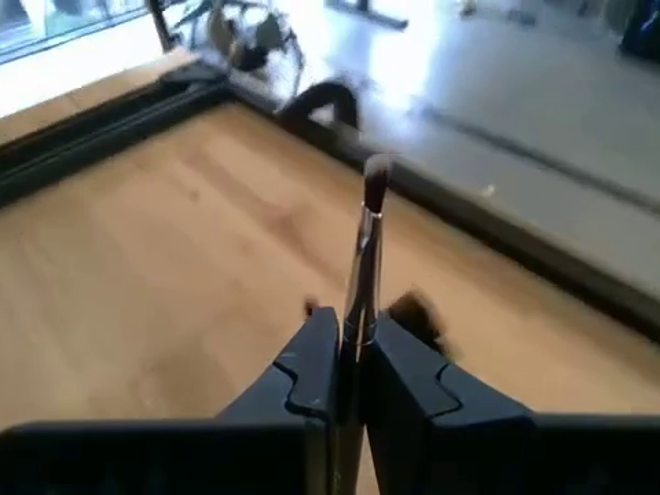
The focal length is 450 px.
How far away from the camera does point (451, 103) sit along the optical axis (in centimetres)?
209.7

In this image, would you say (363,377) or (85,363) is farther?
(85,363)

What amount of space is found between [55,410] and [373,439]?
0.761ft

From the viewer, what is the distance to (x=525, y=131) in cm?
191.3

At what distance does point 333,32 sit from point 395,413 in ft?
9.896

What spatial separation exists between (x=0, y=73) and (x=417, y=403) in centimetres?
308.8

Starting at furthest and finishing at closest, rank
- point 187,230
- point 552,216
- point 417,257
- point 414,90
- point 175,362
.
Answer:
point 414,90, point 552,216, point 187,230, point 417,257, point 175,362

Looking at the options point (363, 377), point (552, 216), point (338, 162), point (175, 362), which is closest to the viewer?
point (363, 377)

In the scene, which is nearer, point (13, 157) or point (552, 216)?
point (13, 157)

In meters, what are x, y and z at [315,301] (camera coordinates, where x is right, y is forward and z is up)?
(-0.010, 0.287, -0.035)

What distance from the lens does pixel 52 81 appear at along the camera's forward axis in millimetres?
2251

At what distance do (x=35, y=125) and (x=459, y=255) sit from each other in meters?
0.421

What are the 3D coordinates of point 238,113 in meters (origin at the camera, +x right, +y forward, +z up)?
(-0.096, 0.461, 0.140)

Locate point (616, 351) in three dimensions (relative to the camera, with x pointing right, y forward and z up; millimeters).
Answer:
(160, 254, -58)

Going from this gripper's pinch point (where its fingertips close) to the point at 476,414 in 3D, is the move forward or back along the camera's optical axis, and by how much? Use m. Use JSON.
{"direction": "back", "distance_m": 0.050}

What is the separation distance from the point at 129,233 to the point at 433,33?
108.45 inches

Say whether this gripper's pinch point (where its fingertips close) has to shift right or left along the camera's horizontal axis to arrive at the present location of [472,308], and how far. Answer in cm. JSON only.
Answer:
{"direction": "right", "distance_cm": 8.2}

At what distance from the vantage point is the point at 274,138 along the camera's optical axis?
0.424 meters

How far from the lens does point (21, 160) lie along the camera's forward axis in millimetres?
393

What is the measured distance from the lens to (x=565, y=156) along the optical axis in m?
1.780

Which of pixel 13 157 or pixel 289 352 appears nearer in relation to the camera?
pixel 289 352

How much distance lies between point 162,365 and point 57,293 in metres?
0.109

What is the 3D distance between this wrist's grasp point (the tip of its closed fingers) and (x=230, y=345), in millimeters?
176

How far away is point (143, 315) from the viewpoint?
286mm

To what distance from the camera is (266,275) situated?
0.304 m

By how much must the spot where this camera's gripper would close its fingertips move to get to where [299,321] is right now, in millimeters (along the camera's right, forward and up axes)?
(-25, 168, -27)

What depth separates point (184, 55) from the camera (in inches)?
21.15
